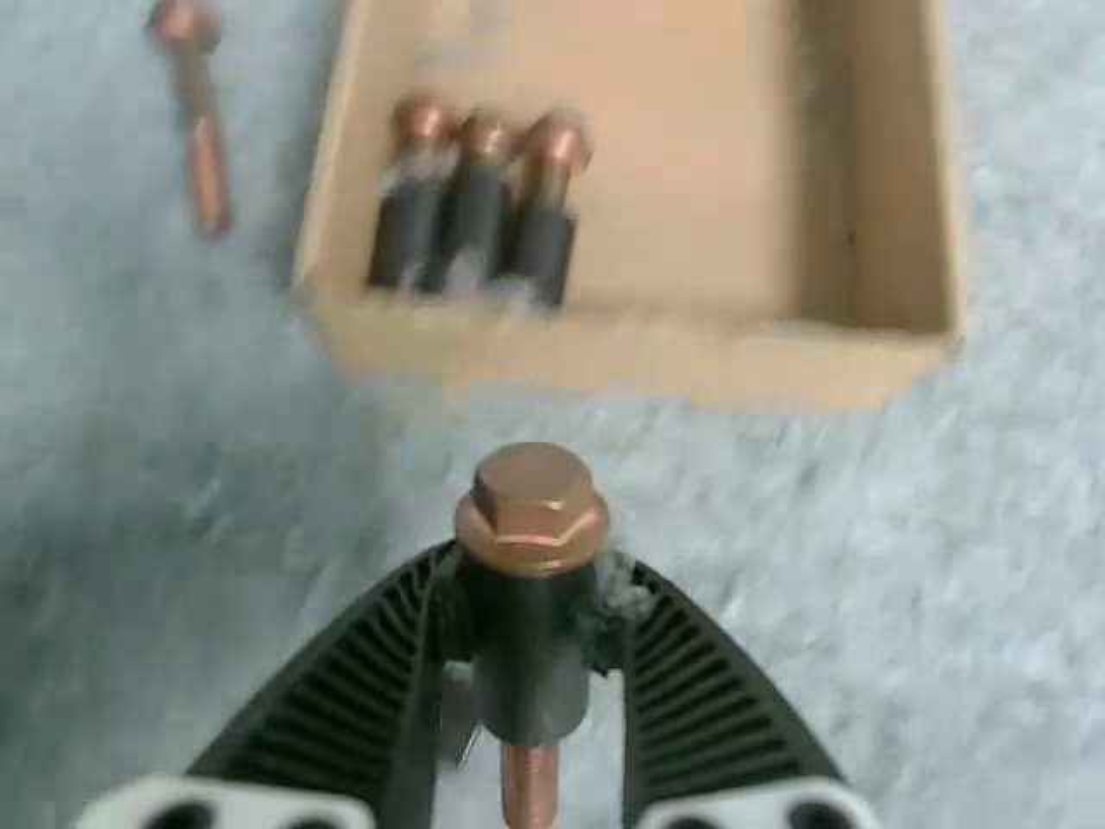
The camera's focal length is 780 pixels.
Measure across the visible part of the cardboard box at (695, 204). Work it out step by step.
Real size ~ 15.7 cm
Edge pixels: (308, 204), (955, 204)
Size in the image = 955 - 308 = 647 px
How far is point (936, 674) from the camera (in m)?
0.203
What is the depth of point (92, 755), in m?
0.181
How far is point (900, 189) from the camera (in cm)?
22.3
